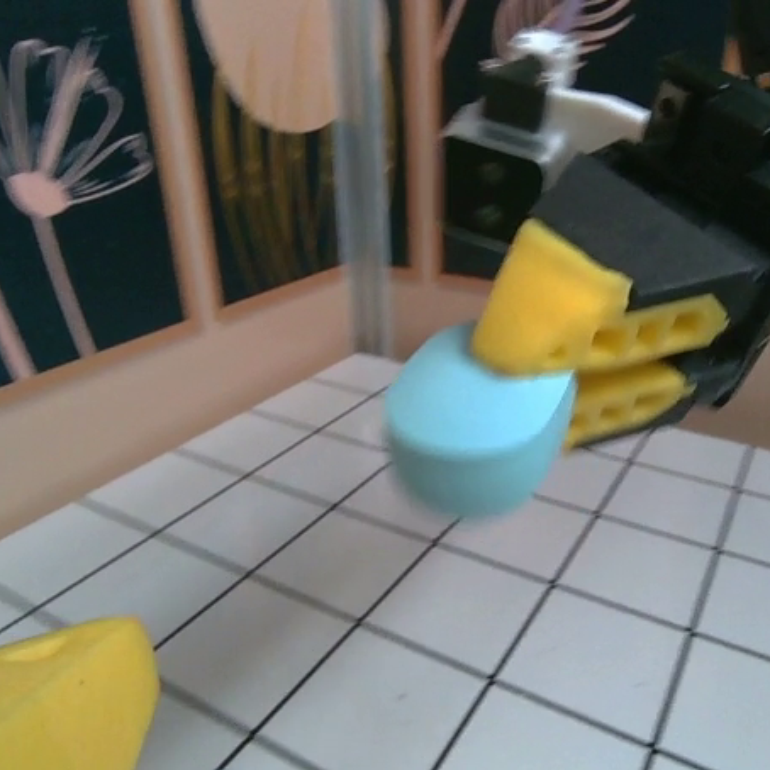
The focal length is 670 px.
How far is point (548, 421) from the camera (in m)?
0.151
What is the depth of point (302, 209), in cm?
77.5
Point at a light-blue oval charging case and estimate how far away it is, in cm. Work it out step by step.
Pixel: (474, 436)
Opposite edges: (431, 507), (497, 375)
Size in pixels = √((497 − 431)² + (507 − 375)²) = 148 px
Actual size ≈ 3.5 cm
Distance = focal length × actual size / size in pixels = 670 × 3.5 / 148 = 15.8 cm
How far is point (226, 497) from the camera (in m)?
0.580
